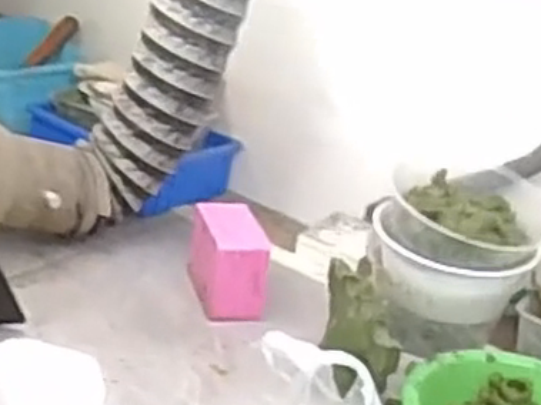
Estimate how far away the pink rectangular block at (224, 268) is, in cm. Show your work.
Endpoints: (229, 202), (229, 321)
Real size: about 12.6 cm
Apparent size = 321 - 202 = 119 px
Focal length: about 970 px
Depth = focal length * real size / apparent size = 970 * 12.6 / 119 = 102.7 cm
